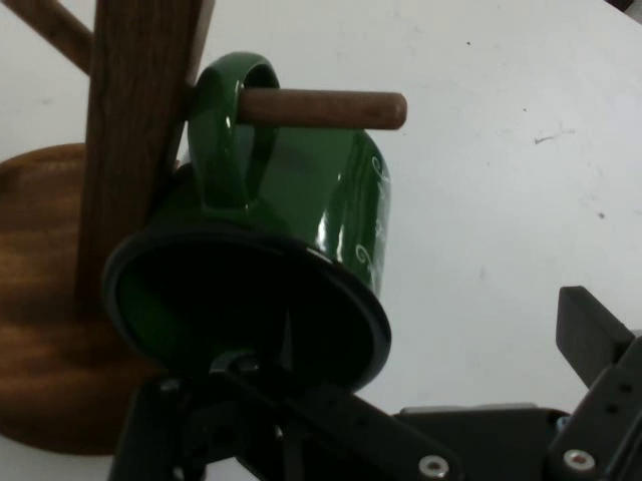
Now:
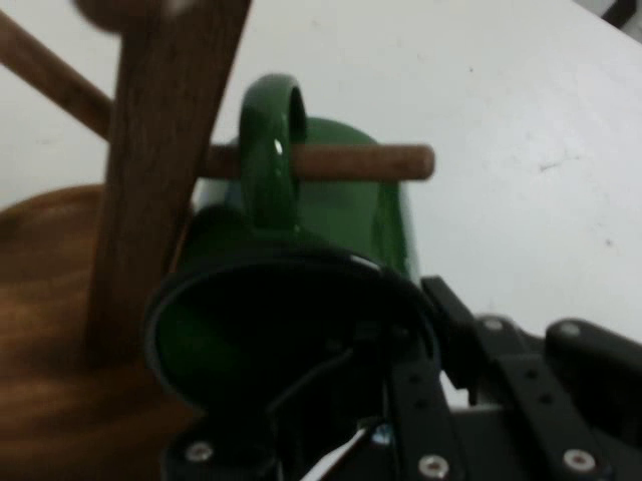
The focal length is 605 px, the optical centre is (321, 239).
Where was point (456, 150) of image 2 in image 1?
[451, 121]
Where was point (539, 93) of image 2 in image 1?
[536, 68]
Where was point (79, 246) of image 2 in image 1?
[73, 199]
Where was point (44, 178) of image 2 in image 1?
[40, 136]
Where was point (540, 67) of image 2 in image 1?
[538, 42]
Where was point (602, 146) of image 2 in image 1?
[598, 122]
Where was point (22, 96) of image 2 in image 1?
[20, 56]
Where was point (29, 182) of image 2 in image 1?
[25, 139]
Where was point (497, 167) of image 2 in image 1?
[491, 139]
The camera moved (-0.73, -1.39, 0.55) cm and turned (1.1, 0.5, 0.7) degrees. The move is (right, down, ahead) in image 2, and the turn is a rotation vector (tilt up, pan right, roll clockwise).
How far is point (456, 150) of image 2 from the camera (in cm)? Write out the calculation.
In image 1: (451, 121)
Lens distortion: small
With the camera's turn undone = (451, 121) rotated by (-1.1, -0.5, -0.7) degrees = (444, 132)
Disparity in y = 132 − 150 = -18 px
Pixels from centre = 132 − 239 = -107 px
Depth = (focal length × move down − pixels from centre × move ahead) ÷ disparity = (605 × (-1.39) − (-107) × 0.55) ÷ (-18) = (-840.95 − (-58.85)) ÷ (-18) = -782.1 ÷ (-18) = 43.5 cm
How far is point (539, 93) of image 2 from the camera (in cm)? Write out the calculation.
In image 1: (536, 68)
Lens distortion: small
With the camera's turn undone = (536, 68) rotated by (-1.1, -0.5, -0.7) degrees = (527, 78)
Disparity in y = 78 − 93 = -15 px
Pixels from centre = 78 − 239 = -161 px
Depth = (focal length × move down − pixels from centre × move ahead) ÷ disparity = (605 × (-1.39) − (-161) × 0.55) ÷ (-15) = (-840.95 − (-88.55)) ÷ (-15) = -752.4 ÷ (-15) = 50.2 cm
